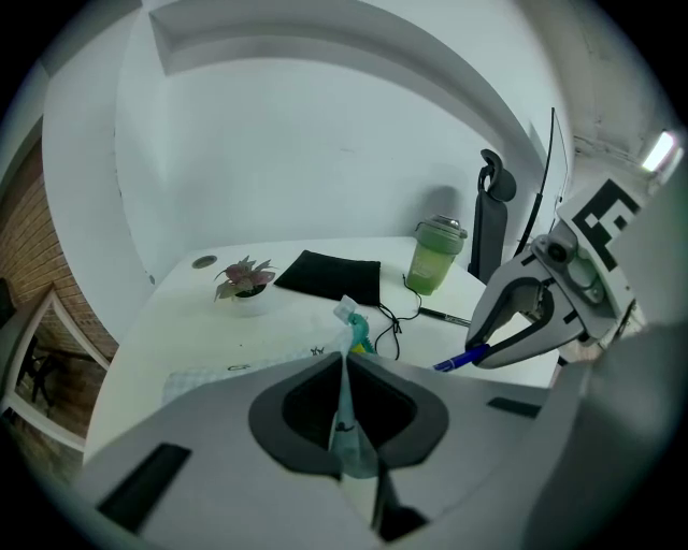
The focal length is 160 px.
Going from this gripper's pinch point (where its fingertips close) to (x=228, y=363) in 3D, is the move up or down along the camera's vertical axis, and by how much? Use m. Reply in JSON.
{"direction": "down", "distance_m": 0.059}

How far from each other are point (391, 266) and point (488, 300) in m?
0.280

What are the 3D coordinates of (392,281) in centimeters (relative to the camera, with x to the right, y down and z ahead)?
(10.7, 2.0, 34.5)

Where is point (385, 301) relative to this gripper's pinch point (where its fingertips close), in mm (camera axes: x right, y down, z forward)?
(68, -1, 178)

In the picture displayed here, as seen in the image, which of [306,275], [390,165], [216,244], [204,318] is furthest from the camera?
[390,165]

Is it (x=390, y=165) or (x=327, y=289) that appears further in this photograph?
(x=390, y=165)

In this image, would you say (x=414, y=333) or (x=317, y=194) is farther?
(x=317, y=194)

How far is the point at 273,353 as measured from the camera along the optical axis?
0.600ft

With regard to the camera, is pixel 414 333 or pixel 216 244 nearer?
pixel 414 333

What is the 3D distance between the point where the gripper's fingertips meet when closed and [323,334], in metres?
0.118

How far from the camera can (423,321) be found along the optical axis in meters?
0.250

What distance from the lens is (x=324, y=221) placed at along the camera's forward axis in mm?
540

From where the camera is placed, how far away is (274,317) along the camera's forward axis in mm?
233

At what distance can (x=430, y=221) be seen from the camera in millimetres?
261

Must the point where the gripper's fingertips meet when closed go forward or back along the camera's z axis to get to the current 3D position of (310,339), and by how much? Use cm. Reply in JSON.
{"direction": "forward", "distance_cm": 9.8}

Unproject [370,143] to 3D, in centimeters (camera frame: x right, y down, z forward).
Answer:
(9.0, -44.2, 46.2)

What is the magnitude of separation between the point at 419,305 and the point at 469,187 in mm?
831

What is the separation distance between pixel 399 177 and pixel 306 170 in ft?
1.141

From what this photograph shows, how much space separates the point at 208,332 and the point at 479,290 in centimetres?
56.8

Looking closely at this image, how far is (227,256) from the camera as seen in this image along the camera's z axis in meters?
0.384

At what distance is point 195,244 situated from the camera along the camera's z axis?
424 mm

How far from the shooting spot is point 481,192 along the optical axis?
1.296 ft

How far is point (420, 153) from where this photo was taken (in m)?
0.524

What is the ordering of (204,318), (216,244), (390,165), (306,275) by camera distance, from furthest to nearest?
1. (390,165)
2. (216,244)
3. (306,275)
4. (204,318)

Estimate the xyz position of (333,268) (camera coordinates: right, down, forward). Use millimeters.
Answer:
(-22, -11, 357)

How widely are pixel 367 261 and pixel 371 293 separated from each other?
117mm

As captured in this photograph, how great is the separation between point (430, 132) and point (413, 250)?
0.510 metres
